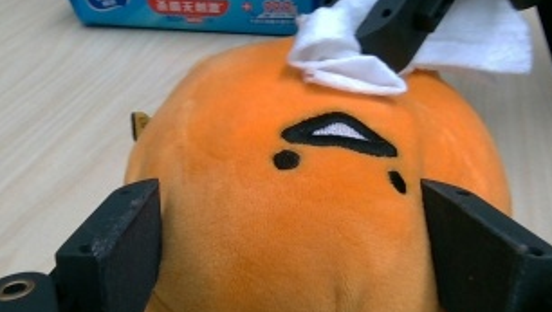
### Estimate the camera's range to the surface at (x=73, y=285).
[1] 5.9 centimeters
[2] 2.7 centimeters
[1]

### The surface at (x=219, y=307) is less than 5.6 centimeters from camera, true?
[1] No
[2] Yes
[1]

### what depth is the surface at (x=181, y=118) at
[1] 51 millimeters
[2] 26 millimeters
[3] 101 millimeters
[3]

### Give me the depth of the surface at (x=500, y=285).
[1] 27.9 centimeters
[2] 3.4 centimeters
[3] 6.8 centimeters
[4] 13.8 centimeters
[3]

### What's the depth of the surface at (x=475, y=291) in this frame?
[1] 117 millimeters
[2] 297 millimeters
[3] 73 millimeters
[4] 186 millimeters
[3]

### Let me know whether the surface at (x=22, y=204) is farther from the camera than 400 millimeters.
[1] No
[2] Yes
[1]

